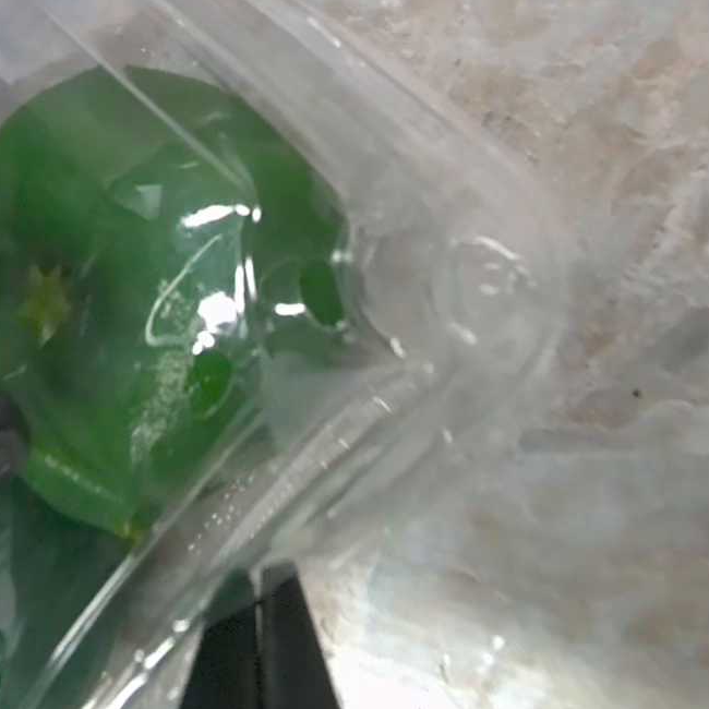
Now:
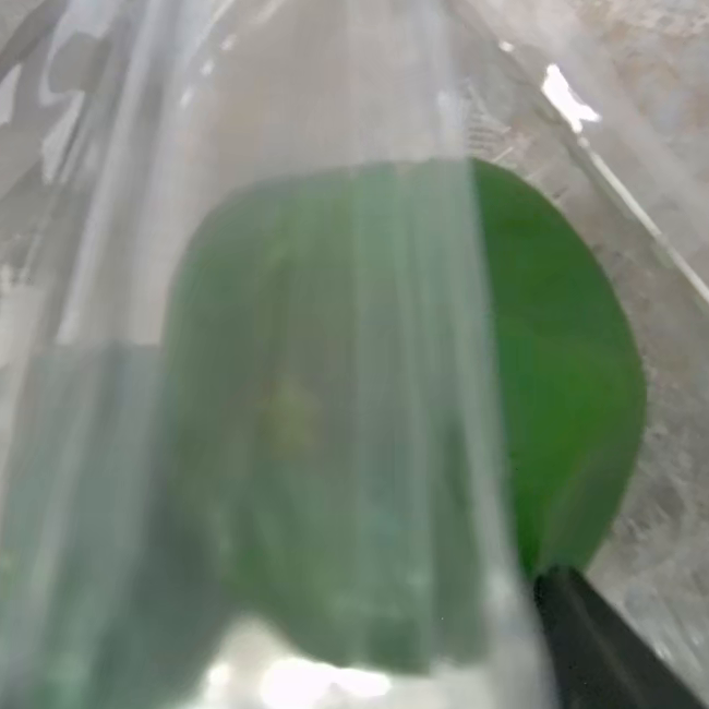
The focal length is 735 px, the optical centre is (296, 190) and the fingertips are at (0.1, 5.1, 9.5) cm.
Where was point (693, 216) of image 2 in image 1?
[575, 78]
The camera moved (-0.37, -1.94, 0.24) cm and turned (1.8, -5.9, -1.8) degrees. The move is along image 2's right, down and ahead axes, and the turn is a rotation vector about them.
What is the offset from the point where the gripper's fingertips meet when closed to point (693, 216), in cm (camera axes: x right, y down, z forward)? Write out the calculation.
In image 1: (575, 78)
Lens distortion: small, but non-square pixels can throw off triangulation
Depth by eye ≈ 14.1 cm
Right of the camera = (x − centre x) × depth / focal length = (693 − 296) × 14.1 / 735 = 7.6 cm
Down from the camera = (y − centre y) × depth / focal length = (216 − 190) × 14.1 / 735 = 0.5 cm
From the fingertips = (right, down, depth) − fingertips = (7.6, 0.5, 14.1) − (0.1, 5.1, 9.5) = (7.5, -4.6, 4.6) cm
Would the fingertips close on that exact spot? no
